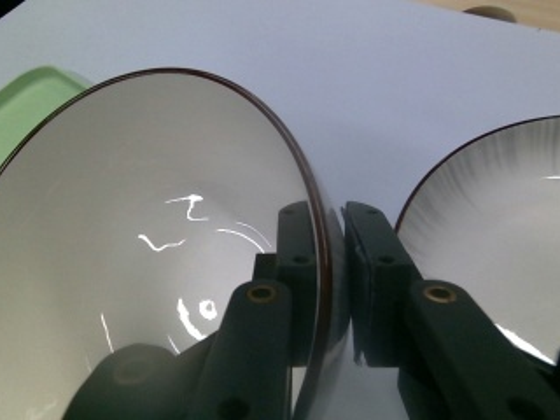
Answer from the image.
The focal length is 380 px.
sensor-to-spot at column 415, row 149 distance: 9 inches
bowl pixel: column 116, row 245
